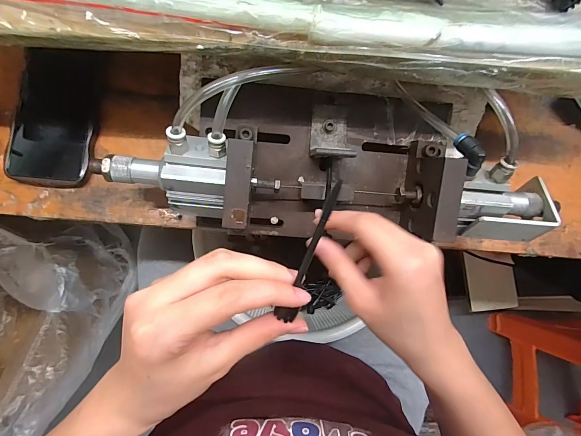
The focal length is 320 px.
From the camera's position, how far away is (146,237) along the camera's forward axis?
1.896 ft

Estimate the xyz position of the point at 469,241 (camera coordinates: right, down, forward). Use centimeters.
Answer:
(20.8, 2.8, 37.2)

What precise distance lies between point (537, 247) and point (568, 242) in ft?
0.135

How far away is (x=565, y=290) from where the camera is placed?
0.659 metres

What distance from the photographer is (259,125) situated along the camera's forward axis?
31.3cm

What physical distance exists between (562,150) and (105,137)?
0.539 m

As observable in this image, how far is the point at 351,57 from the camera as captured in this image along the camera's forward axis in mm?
235

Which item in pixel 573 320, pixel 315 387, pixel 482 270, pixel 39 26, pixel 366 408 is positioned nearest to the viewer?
pixel 39 26

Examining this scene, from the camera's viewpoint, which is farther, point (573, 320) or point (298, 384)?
point (573, 320)

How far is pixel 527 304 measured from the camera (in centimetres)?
96.6

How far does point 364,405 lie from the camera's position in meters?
0.315

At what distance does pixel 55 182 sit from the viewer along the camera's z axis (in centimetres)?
32.6

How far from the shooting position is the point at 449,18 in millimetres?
231

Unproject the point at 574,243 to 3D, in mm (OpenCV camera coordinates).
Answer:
(340, 30, 383)

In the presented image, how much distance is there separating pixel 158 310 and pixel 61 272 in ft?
1.754

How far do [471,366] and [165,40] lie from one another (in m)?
0.327

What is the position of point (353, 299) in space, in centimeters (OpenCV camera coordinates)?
(4.5, 5.8, 22.7)

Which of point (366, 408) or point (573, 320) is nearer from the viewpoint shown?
point (366, 408)

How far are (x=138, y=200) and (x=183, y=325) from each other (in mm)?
231

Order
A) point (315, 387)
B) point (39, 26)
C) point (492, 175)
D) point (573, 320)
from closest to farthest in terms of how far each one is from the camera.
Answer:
point (39, 26), point (492, 175), point (315, 387), point (573, 320)

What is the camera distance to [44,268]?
57.6 centimetres

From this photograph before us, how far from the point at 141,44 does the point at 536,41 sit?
0.286m

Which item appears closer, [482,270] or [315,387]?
[315,387]
